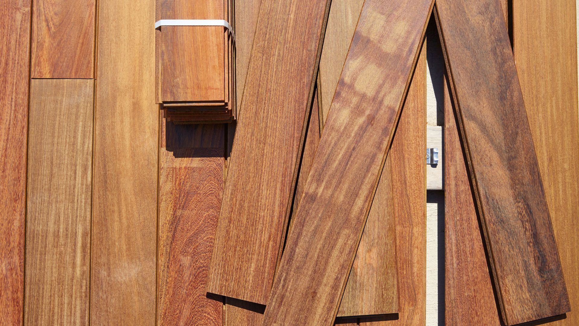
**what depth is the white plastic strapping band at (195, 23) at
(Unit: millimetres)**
544 mm

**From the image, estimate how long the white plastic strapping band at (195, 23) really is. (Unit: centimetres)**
10.5 cm

